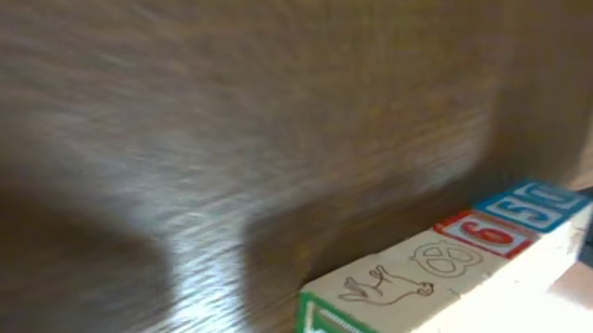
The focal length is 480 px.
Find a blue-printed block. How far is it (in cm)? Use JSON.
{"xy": [537, 204], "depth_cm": 19.8}
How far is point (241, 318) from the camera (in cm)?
11.3
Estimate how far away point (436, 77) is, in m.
0.138
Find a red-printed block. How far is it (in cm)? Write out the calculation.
Location: (481, 230)
Edge pixels: (449, 219), (527, 247)
Span in pixels = √((527 - 449)² + (247 - 219)²) = 83 px
Actual span ≈ 2.8 cm
Distance = focal length × actual span / span in pixels = 480 × 2.8 / 83 = 16.2 cm
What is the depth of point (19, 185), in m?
0.068
